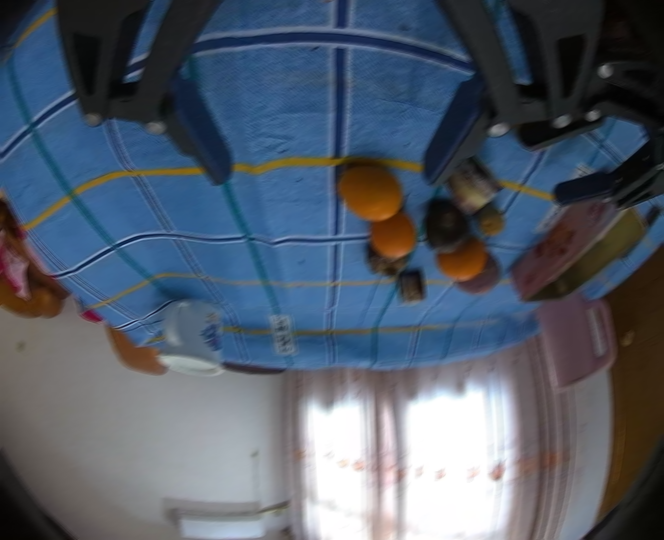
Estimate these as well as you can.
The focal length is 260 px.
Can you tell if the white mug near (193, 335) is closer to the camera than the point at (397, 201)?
no
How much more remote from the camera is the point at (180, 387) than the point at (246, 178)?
1633 mm
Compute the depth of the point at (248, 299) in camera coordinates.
326 mm
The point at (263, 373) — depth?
2106 mm
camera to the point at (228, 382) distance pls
2085 mm
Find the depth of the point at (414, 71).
102 mm
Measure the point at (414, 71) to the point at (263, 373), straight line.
2420 mm
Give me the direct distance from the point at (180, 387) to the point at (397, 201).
2483 mm
